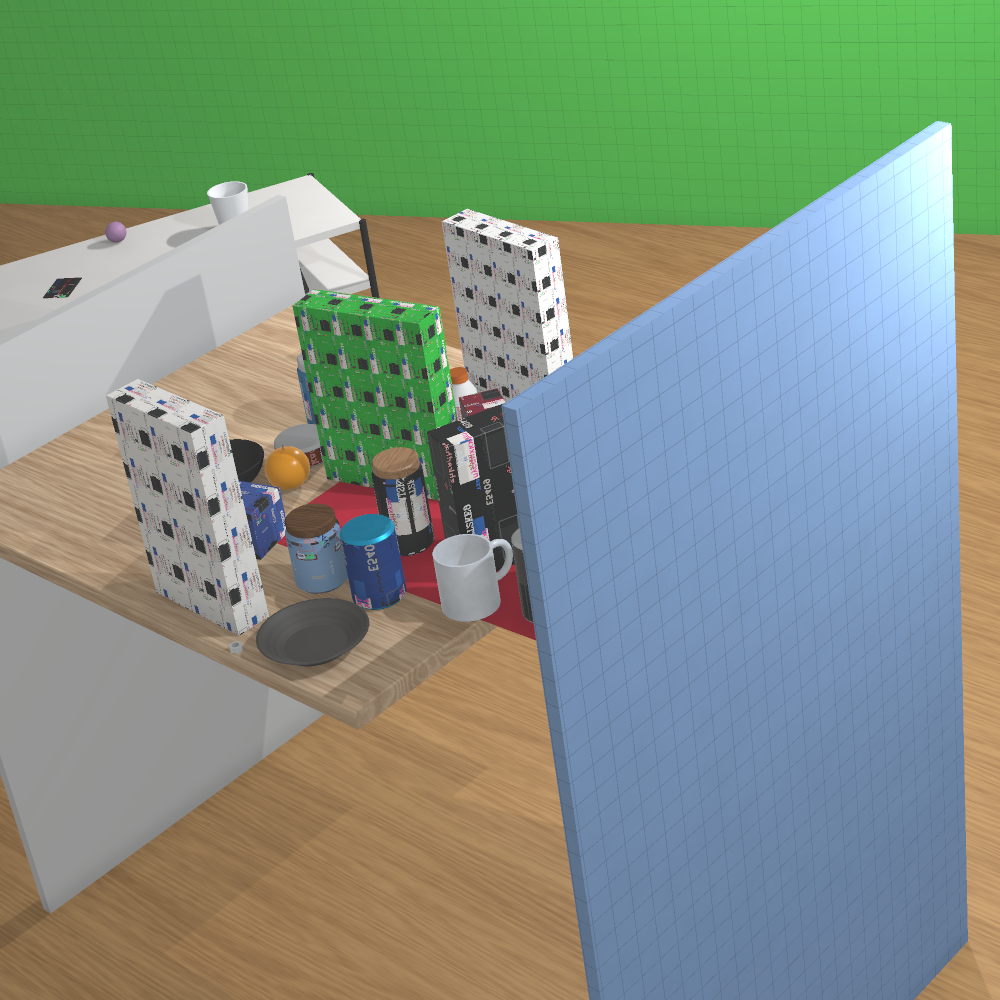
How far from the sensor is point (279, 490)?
118.03 inches

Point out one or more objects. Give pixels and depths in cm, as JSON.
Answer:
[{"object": "plate", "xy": [312, 631], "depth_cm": 280.4}]

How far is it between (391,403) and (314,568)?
286mm

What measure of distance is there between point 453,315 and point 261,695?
1764mm

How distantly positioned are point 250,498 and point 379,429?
0.212 m

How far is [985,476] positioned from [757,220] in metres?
1.402

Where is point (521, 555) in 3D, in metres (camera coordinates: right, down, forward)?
(0.027, 0.071, 2.702)

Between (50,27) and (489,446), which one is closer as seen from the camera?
(489,446)

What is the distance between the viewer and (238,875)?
144.20 inches

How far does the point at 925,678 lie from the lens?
2956 millimetres

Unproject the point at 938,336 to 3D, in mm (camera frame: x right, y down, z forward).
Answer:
(562, -210, 2724)

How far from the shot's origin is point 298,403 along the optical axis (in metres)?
3.365

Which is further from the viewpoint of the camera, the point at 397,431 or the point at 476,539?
the point at 397,431

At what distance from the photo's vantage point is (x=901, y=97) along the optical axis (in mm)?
5293

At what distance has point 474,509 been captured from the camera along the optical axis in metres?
2.815

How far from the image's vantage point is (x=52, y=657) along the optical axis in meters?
3.490

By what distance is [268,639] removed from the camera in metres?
2.781

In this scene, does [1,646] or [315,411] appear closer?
[315,411]
